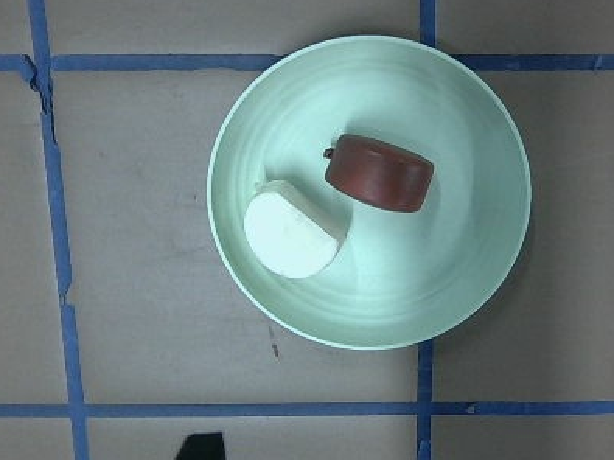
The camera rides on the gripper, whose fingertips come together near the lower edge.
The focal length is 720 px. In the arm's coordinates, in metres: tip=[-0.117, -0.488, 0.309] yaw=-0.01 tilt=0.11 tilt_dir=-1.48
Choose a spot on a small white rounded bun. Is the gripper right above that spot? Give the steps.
Small white rounded bun: at (296, 240)
Where the gripper would land: (400, 191)
Gap right in the picture ≈ -0.064 m
Gap up in the picture ≈ -0.030 m
Picture right, in the arm's axes = (cos(yaw), sin(yaw)) = (cos(-0.01), sin(-0.01)) = (1.000, -0.010)
Picture up, in the arm's axes = (-sin(yaw), cos(yaw)) = (0.010, 1.000)
Move = gap right · picture right + gap up · picture up = -0.064 · (1.000, -0.010) + (-0.030) · (0.010, 1.000) = (-0.064, -0.029) m
Goal = tip + move = (-0.117, -0.488) + (-0.064, -0.029) = (-0.181, -0.517) m
Distance to move = √((-0.064)² + (-0.029)²) = 0.070 m
Lined up (within 0.02 m)? 0.070 ≥ 0.02, so no
